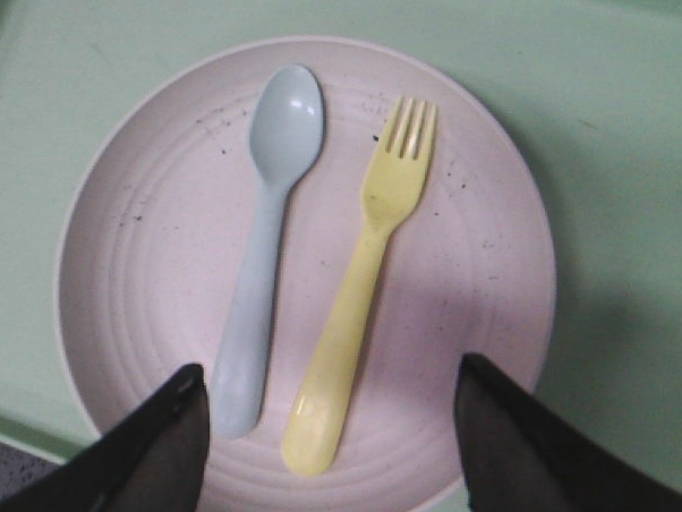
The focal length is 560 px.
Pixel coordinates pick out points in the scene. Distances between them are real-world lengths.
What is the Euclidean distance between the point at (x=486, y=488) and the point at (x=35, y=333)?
22.4 centimetres
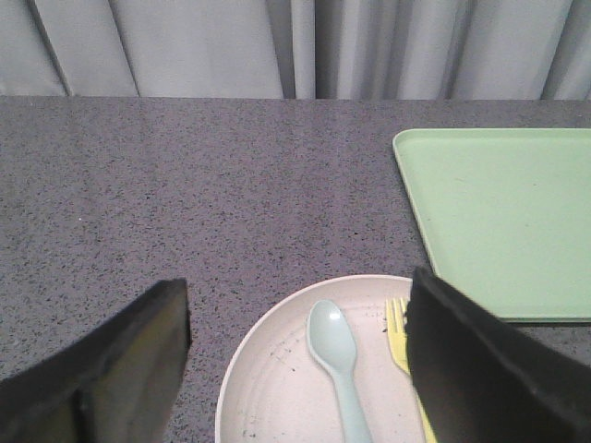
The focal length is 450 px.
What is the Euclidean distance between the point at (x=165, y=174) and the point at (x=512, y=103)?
46.0 centimetres
